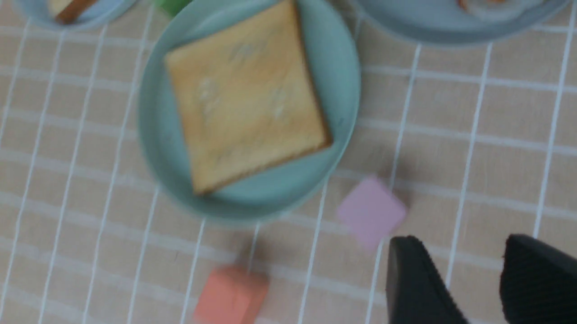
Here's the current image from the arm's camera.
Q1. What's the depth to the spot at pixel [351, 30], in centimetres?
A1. approximately 32.3 cm

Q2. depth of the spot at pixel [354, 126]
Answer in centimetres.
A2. approximately 31.3 cm

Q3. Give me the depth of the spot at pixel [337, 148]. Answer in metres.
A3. approximately 0.307 m

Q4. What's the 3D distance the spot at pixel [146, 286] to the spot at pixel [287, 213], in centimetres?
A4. approximately 14.0 cm

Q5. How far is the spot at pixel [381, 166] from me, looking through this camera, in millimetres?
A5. approximately 305 mm

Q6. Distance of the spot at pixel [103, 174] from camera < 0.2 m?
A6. no

